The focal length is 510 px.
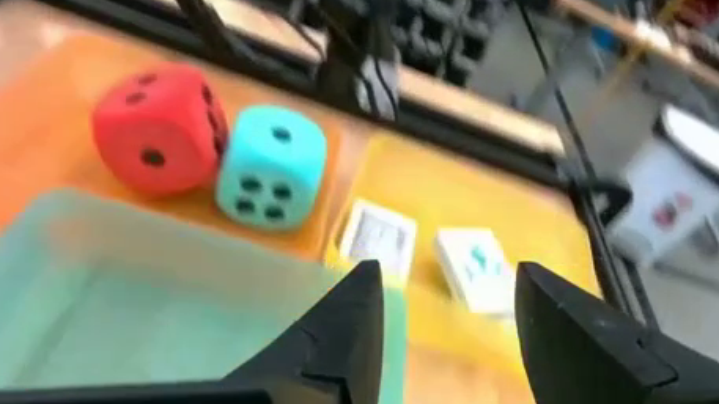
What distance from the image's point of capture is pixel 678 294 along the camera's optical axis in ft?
6.76

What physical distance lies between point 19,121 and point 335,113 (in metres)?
0.32

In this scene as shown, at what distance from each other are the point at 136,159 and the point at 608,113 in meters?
3.26

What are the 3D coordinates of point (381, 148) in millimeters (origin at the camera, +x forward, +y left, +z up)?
(535, -24, 56)

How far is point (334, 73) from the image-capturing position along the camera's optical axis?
0.62 m

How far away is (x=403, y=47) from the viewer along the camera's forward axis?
7.125 ft

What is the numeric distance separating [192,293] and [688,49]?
2304 mm

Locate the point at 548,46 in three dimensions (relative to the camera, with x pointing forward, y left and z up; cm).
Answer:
(358.9, -137.4, 113.2)

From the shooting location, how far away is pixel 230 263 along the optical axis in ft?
1.21

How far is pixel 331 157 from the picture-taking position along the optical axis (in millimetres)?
541

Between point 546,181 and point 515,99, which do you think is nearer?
point 546,181

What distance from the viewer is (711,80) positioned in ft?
6.46

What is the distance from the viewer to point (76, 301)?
1.185ft

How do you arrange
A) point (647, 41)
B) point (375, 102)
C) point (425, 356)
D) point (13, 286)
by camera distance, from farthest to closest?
point (647, 41), point (375, 102), point (425, 356), point (13, 286)

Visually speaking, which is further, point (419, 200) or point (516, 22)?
point (516, 22)

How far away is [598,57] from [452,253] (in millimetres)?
3901

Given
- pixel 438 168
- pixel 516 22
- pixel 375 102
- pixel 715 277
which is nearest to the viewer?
pixel 438 168

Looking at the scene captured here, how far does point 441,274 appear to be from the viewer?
1.626ft

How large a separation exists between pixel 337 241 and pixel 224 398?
433 mm

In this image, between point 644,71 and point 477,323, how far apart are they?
4.29m

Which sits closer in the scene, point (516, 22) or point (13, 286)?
point (13, 286)

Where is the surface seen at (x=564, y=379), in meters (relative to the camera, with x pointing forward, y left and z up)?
(0.079, -0.033, -0.029)

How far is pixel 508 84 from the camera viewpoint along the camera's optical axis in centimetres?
290.0
